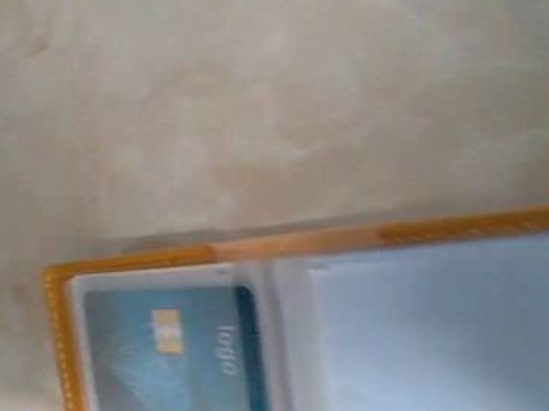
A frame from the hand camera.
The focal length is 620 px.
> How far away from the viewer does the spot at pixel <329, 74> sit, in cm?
about 13.2 cm
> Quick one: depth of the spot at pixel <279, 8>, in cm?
about 13.7 cm
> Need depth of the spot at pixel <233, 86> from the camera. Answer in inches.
about 5.7 in
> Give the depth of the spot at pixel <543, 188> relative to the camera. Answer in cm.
about 11.1 cm
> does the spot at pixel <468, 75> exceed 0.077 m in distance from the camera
yes
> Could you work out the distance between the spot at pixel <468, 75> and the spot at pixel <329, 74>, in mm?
about 29 mm
